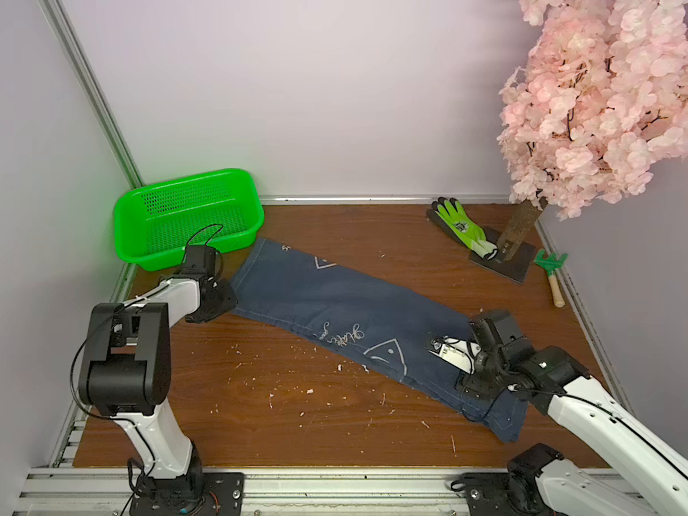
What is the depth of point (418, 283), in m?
1.048
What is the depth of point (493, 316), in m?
0.618
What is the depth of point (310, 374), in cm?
90.2
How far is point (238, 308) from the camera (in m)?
0.995
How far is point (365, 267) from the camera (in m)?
1.071
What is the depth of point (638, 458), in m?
0.454
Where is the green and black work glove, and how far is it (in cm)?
(478, 241), 110.4 cm
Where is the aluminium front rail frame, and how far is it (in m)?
(283, 508), 0.743 m
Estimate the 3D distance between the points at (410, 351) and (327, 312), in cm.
20.9
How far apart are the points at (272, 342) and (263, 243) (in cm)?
28.2
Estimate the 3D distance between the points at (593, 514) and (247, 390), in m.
0.617
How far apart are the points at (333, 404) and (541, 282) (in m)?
0.623
